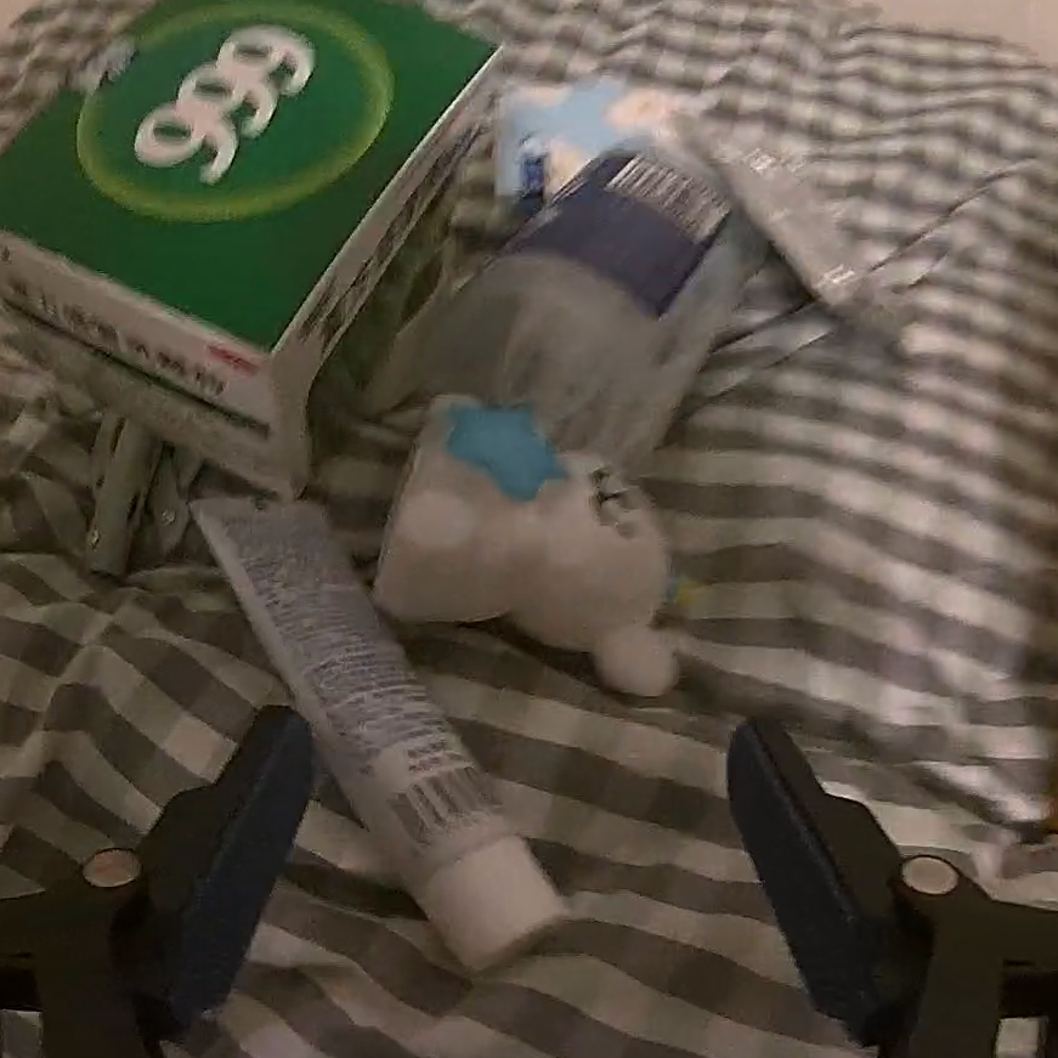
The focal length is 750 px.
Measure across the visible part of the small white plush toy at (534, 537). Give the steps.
True size ~ 5.7 cm
Endpoints: (398, 494), (670, 581)
Apparent size = sqrt((670 - 398)**2 + (581 - 494)**2) = 286 px
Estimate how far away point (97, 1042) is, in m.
0.046
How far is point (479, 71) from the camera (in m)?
0.126
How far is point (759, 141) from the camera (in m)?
0.238
